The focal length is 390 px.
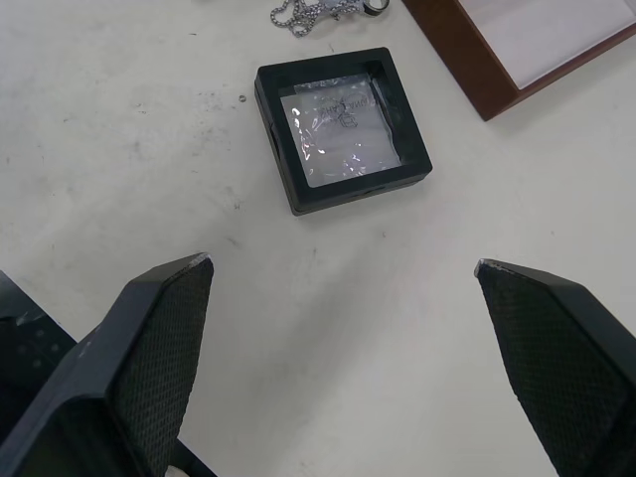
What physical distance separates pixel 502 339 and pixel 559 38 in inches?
9.36

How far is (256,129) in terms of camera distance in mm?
183

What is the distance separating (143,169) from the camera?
0.17 meters

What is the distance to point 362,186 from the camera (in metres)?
0.17

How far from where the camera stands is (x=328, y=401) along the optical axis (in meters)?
0.17

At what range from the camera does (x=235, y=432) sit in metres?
0.16

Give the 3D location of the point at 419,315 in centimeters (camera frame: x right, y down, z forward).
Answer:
(4.8, 3.7, 18.4)

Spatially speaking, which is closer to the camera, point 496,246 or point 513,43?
point 496,246

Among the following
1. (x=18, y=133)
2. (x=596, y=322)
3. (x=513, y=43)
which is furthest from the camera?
(x=513, y=43)

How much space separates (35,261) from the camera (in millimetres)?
153

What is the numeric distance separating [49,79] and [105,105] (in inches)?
1.00

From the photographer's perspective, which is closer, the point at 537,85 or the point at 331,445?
the point at 331,445

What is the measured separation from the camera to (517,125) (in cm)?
22.1

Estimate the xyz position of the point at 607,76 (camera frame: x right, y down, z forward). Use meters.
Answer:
(0.185, -0.103, 0.246)

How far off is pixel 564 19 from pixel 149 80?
0.26 meters

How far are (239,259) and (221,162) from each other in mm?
45

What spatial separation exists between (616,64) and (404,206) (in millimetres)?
189

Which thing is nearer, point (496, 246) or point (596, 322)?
point (596, 322)

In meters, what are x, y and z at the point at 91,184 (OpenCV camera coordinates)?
(-0.095, -0.022, 0.162)

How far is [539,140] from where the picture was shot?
0.22 meters

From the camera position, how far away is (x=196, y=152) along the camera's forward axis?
174 mm

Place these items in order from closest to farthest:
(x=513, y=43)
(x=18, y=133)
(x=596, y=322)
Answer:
(x=596, y=322), (x=18, y=133), (x=513, y=43)

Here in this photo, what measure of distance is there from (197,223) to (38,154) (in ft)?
0.23
